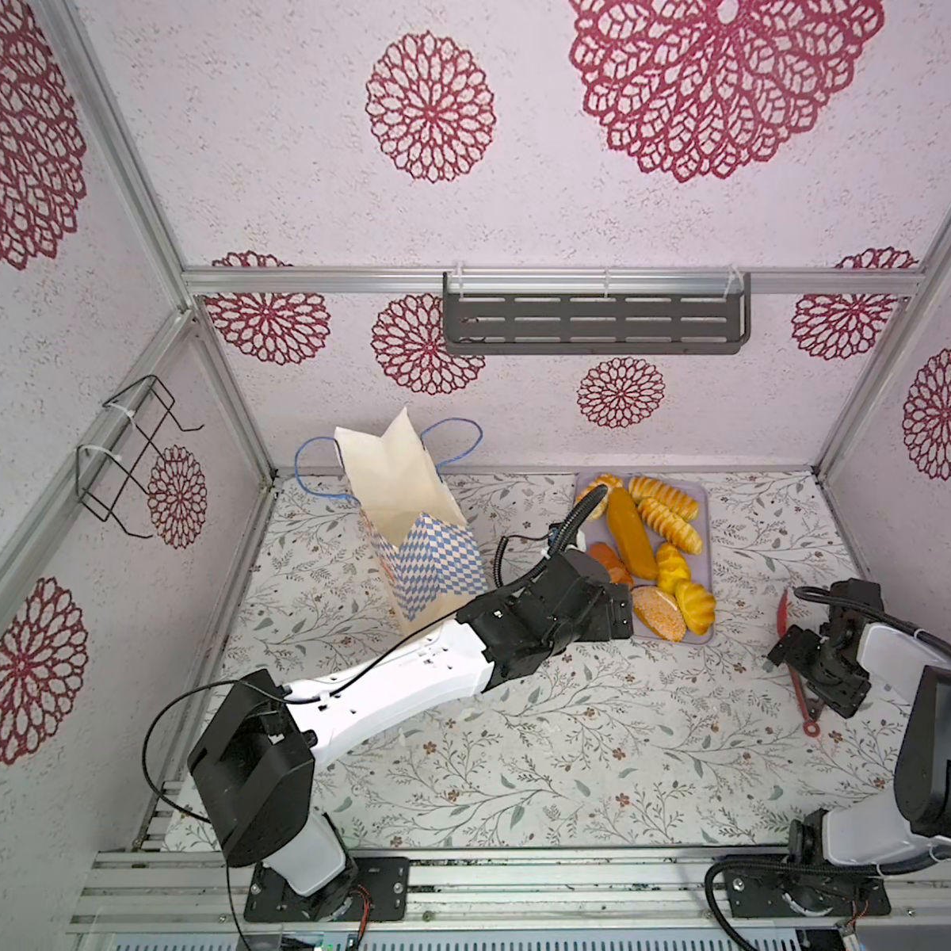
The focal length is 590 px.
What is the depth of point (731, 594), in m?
1.049
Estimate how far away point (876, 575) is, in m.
1.125
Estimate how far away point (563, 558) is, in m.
0.599
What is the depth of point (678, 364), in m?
1.105
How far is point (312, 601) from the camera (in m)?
1.036
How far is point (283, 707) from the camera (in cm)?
44.9
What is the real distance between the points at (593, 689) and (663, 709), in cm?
11.2
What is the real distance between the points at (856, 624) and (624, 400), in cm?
62.6
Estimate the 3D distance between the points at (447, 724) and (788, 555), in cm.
69.6
